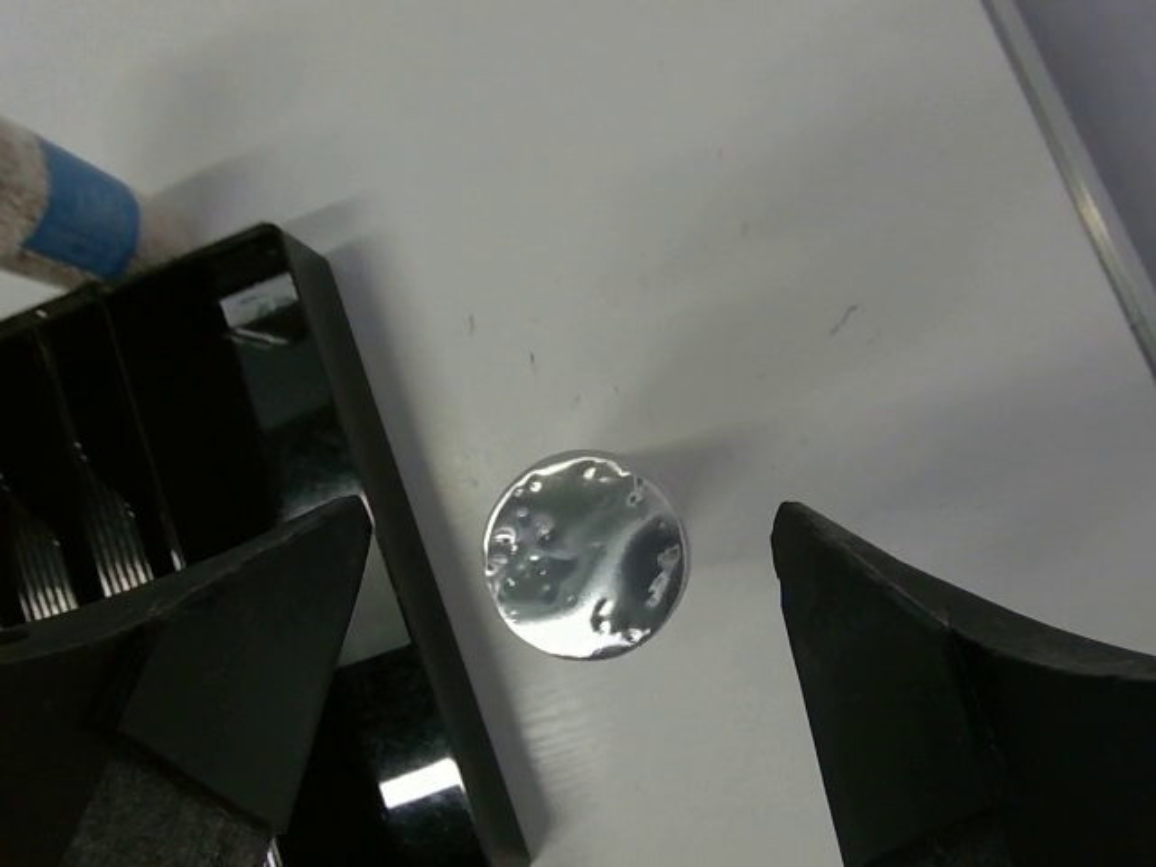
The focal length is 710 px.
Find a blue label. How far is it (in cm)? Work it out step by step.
Location: (85, 230)
Edges: (63, 261), (97, 170)
Size in the image = √((97 - 63)² + (261 - 170)²) = 97 px
Actual size ≈ 4.3 cm
Distance = focal length · actual size / size in the image = 710 · 4.3 / 97 = 31.5 cm
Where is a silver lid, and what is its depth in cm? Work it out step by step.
Location: (584, 533)
Edges: (586, 454), (586, 658)
Size in the image = 658 - 454 = 204 px
Actual size ≈ 5.5 cm
Distance = focal length · actual size / size in the image = 710 · 5.5 / 204 = 19.1 cm
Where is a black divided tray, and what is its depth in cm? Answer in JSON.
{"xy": [186, 401], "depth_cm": 34.8}
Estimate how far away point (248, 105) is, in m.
0.367
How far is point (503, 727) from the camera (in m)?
0.341
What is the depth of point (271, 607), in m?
0.109
